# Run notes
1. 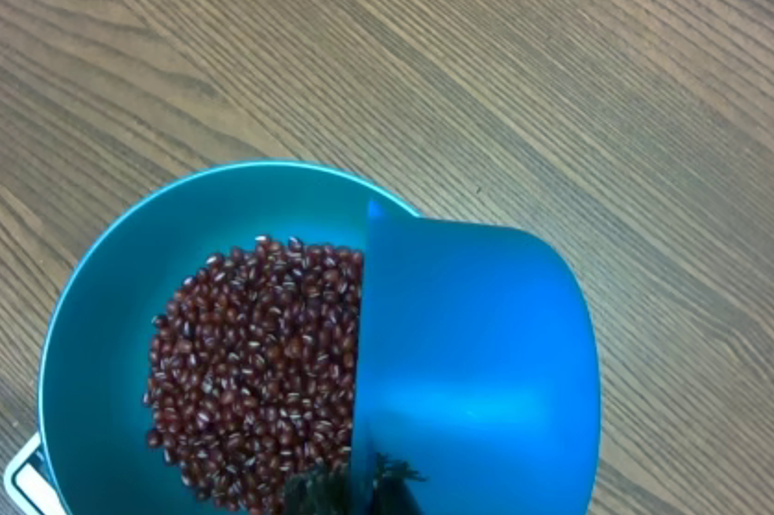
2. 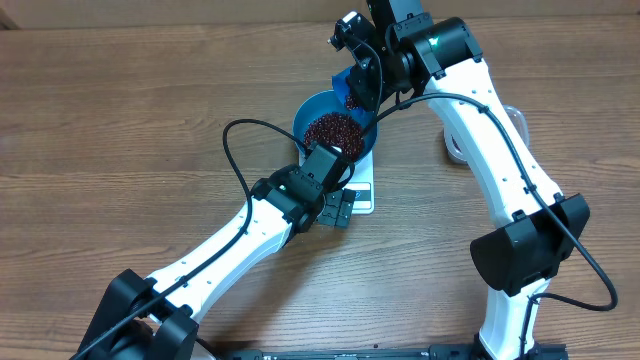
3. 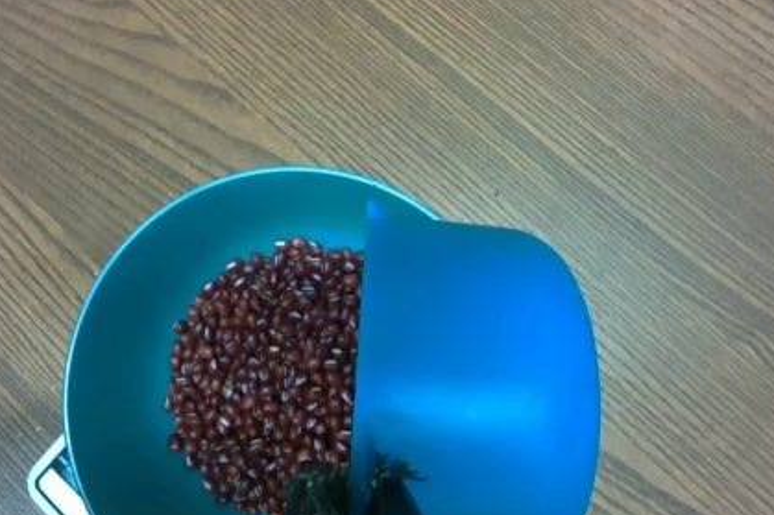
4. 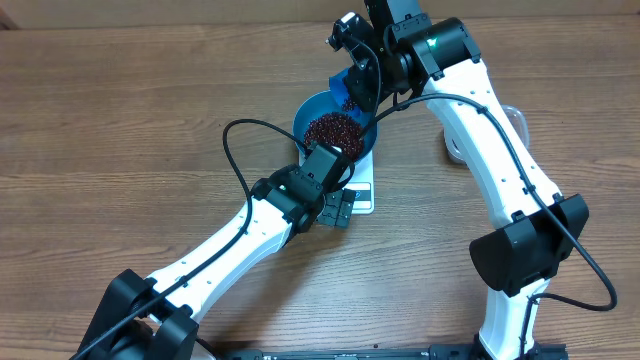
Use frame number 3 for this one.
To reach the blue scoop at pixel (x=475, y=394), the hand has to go right.
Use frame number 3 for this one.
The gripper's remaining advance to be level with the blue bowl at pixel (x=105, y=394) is 12.4 cm.
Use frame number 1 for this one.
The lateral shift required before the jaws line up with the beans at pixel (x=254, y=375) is 5.1 cm to the left.
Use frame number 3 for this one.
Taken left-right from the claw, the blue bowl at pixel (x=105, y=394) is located 10.5 cm to the left.
